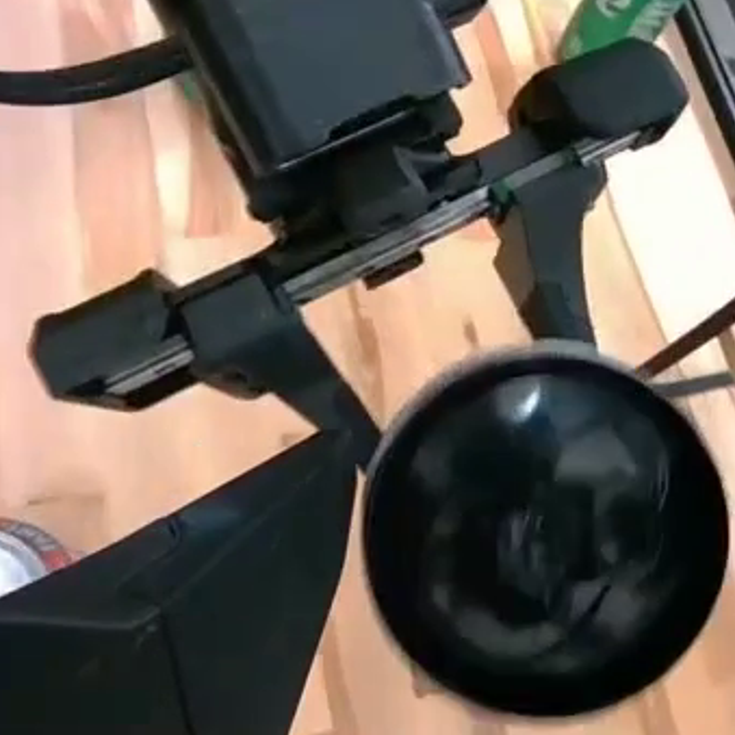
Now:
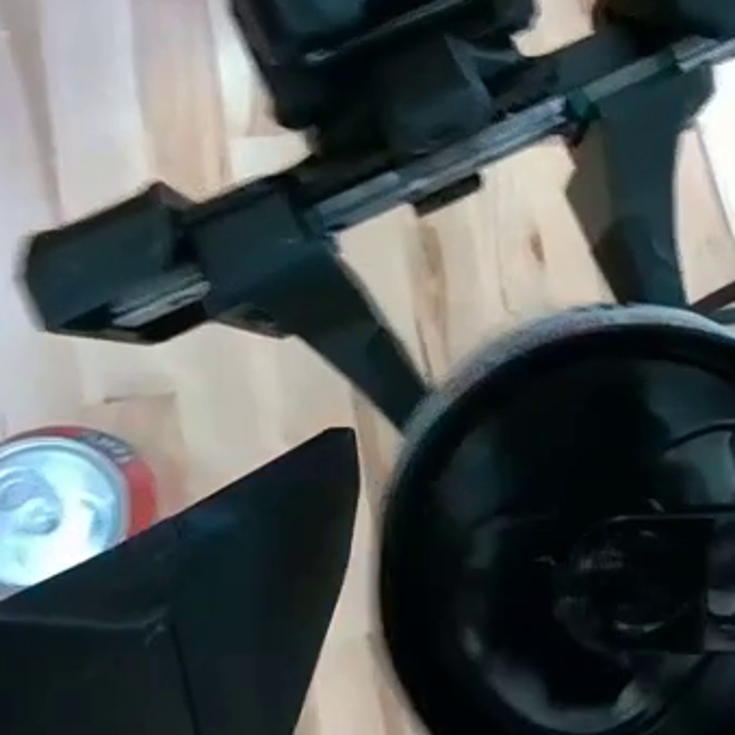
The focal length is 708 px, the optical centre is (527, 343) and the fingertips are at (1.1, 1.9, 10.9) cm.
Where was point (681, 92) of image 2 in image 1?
[583, 181]
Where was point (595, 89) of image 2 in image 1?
[513, 180]
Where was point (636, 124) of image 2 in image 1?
[547, 207]
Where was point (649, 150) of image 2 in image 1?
[560, 228]
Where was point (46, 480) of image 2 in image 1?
out of view
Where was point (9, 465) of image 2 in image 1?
out of view
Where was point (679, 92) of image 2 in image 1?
[581, 181]
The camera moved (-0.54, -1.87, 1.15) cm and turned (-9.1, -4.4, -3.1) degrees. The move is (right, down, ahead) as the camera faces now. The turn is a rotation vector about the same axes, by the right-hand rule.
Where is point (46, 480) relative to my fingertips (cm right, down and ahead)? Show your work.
In image 1: out of view, so can't triangulate
Depth by eye ≈ 23.9 cm
Right of the camera ≈ -16.5 cm
Down from the camera ≈ 4.7 cm
Offset = (right, down, depth) − fingertips = (-16.5, 4.7, 23.9) − (1.1, 1.9, 10.9) = (-17.6, 2.8, 13.0) cm
Would closing now pinch that exact spot? no
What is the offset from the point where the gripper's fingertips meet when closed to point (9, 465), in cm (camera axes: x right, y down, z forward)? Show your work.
In image 1: out of view, so can't triangulate
Depth by eye ≈ 23.7 cm
Right of the camera ≈ -17.6 cm
Down from the camera ≈ 4.1 cm
Offset = (right, down, depth) − fingertips = (-17.6, 4.1, 23.7) − (1.1, 1.9, 10.9) = (-18.7, 2.2, 12.8) cm
Would closing now pinch that exact spot? no
